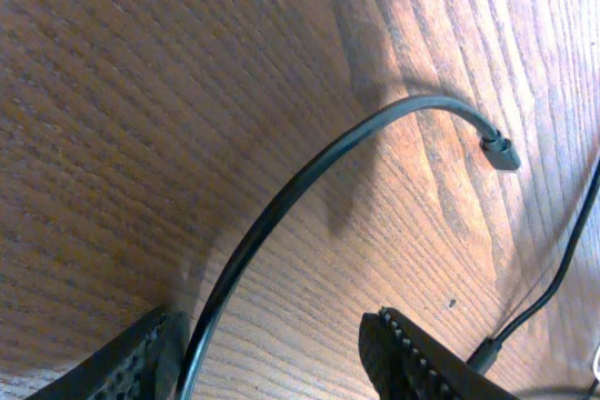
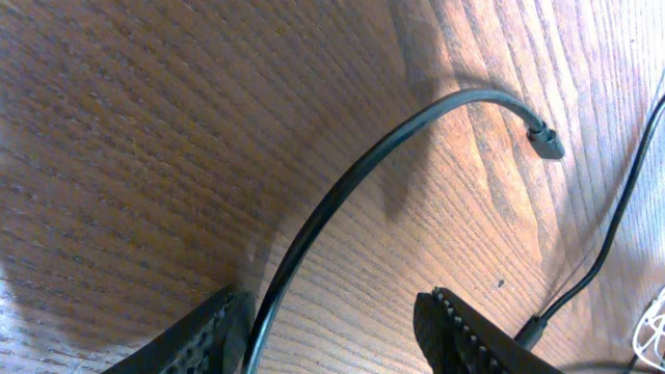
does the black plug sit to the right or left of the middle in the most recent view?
right
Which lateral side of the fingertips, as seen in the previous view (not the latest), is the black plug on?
right
